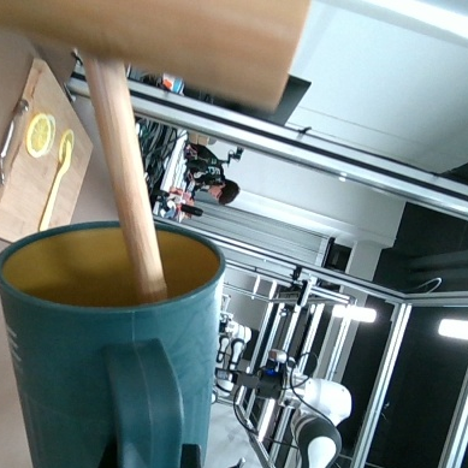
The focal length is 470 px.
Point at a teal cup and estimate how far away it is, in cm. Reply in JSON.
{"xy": [113, 369], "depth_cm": 13.0}
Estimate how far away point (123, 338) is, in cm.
13.5
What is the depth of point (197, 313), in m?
0.145
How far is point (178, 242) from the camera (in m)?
0.191
